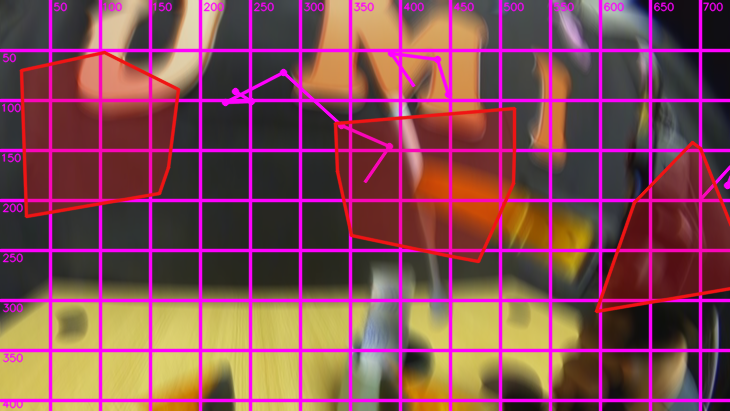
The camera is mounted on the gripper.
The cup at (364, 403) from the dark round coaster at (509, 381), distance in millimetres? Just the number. 279
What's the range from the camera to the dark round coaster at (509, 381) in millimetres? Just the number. 348
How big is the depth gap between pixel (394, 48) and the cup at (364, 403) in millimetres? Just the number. 244
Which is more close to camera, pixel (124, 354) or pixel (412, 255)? pixel (124, 354)
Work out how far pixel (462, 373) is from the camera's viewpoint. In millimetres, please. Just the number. 361
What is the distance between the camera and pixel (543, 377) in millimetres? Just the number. 355
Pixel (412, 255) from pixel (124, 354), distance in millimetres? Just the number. 546
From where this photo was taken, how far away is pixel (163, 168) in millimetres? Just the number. 395
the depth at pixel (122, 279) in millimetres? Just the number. 407
